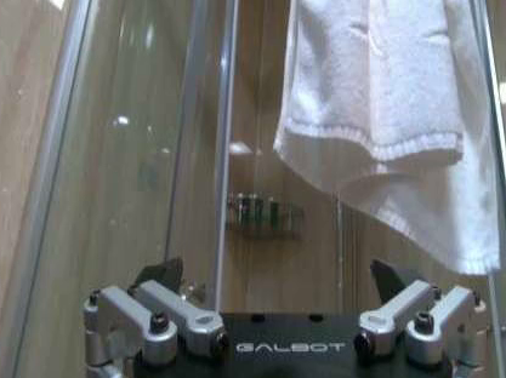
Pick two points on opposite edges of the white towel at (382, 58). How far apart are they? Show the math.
Actual size ≈ 28.2 cm
Opposite edges: (286, 62), (480, 54)
Size in pixels = √((480 − 286)² + (62 − 54)²) = 194 px
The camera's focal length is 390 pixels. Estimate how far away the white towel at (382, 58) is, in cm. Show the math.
Distance = focal length × actual size / size in pixels = 390 × 28.2 / 194 = 56.7 cm
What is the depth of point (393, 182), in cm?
54.2
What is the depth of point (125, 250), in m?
0.657
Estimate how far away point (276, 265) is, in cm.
142.4
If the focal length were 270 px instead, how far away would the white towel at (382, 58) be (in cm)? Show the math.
Distance = focal length × actual size / size in pixels = 270 × 28.2 / 194 = 39.2 cm
